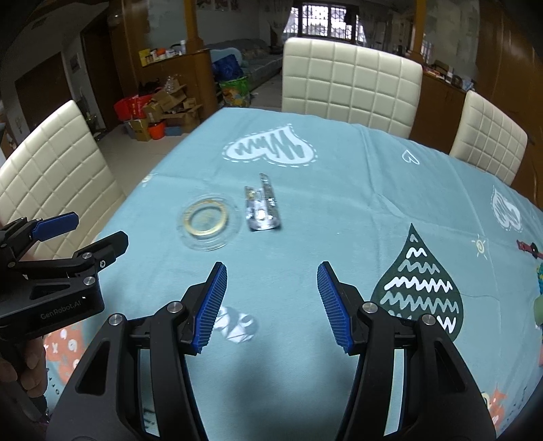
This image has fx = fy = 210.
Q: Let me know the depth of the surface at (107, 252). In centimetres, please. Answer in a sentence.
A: Relative to the camera, the surface at (107, 252) sits at a depth of 10.9 centimetres.
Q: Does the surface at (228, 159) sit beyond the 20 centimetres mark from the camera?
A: yes
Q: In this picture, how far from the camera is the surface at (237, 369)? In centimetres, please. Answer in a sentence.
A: Relative to the camera, the surface at (237, 369) sits at a depth of 15.5 centimetres.
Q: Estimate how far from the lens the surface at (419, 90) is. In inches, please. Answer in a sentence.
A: Seen from the camera, the surface at (419, 90) lies at a depth of 15.0 inches.
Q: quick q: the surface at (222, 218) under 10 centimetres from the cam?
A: no
